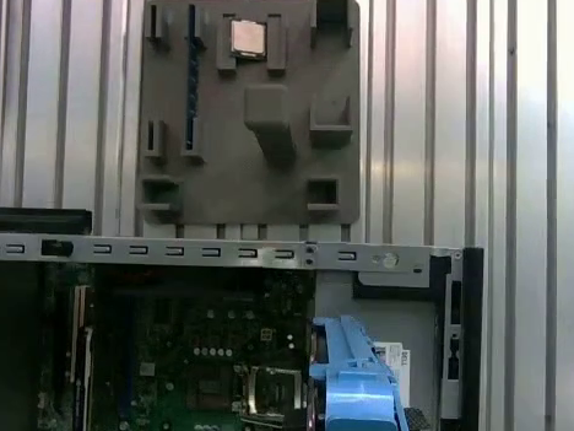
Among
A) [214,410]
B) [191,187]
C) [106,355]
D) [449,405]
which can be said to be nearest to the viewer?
[449,405]

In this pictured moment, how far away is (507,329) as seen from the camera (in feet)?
1.474

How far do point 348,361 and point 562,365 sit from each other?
389mm

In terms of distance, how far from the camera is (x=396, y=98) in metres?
0.477

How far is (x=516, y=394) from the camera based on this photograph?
443 millimetres

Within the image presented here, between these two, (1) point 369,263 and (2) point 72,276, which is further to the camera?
(2) point 72,276

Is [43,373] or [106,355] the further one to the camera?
[43,373]

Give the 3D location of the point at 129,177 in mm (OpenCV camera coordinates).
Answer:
(-152, -36, 484)

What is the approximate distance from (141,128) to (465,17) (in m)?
0.338

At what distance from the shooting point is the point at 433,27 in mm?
482

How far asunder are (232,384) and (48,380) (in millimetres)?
170

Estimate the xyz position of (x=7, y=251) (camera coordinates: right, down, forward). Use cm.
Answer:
(-16.9, 2.2, 30.3)

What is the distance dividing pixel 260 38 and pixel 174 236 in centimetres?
20.4

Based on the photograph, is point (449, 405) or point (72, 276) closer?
point (449, 405)

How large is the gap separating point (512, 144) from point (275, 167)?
23.2 centimetres

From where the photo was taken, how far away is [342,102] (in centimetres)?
46.9

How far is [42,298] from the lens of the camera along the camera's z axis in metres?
0.457

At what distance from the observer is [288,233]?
0.467m

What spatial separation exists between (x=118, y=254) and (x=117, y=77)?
0.853 feet

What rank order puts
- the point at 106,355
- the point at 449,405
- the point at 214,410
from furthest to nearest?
the point at 214,410
the point at 106,355
the point at 449,405

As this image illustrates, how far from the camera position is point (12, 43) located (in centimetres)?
50.5

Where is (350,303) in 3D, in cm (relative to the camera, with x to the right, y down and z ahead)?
(4.0, 5.6, 30.3)

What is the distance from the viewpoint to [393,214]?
0.466m
